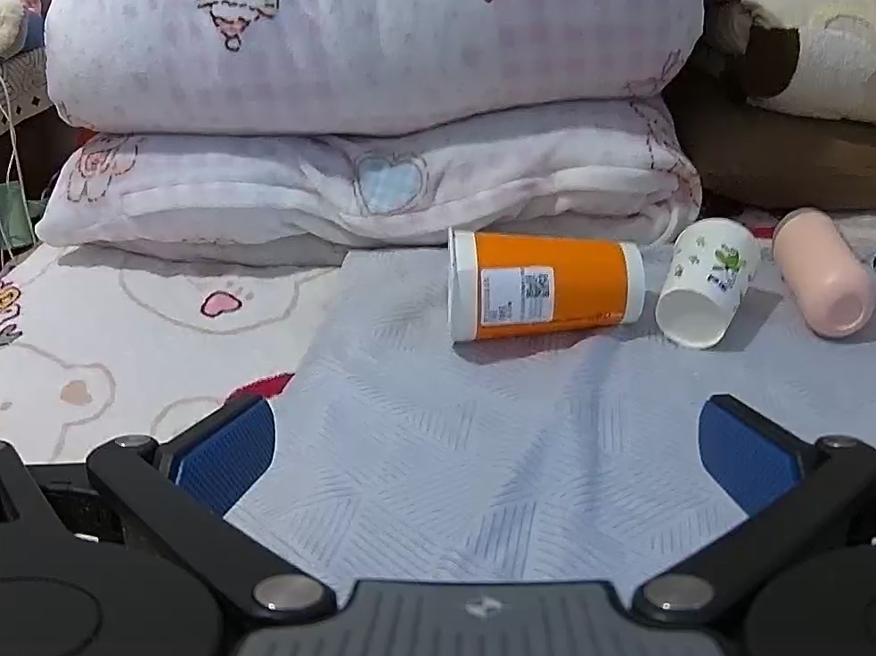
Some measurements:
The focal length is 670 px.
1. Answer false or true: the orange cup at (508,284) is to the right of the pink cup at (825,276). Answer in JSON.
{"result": "false"}
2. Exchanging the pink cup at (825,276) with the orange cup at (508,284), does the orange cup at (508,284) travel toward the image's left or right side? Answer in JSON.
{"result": "right"}
